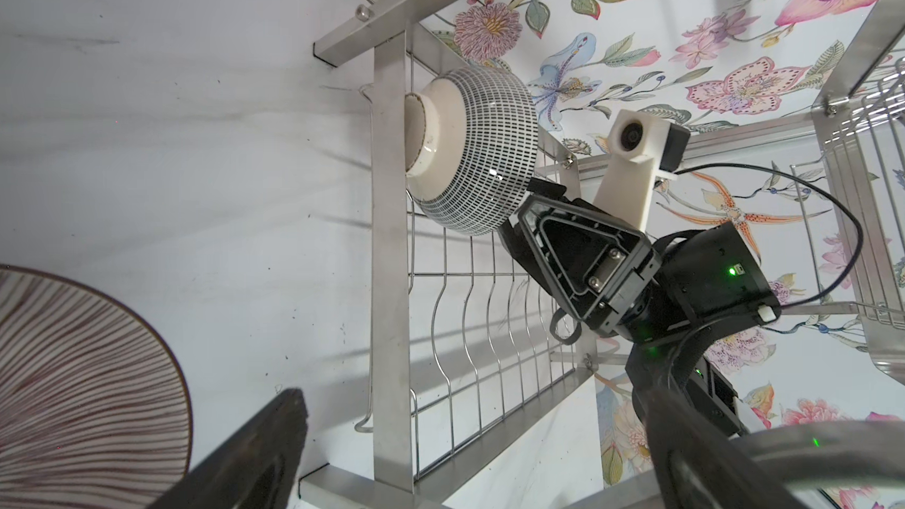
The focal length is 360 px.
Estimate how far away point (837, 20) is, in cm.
42.3
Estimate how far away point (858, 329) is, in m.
0.553
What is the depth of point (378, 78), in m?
0.239
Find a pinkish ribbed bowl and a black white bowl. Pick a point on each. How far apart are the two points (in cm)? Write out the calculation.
Pinkish ribbed bowl: at (70, 383), depth ≈ 12.1 cm
Black white bowl: at (468, 152), depth ≈ 20.7 cm
Gap in the image plane ≈ 16.0 cm
Depth gap = 20.7 - 12.1 = 8.6 cm
Total distance = sqrt(gap in the image plane^2 + depth gap^2) = sqrt(16.0^2 + 8.6^2) = 18.2 cm
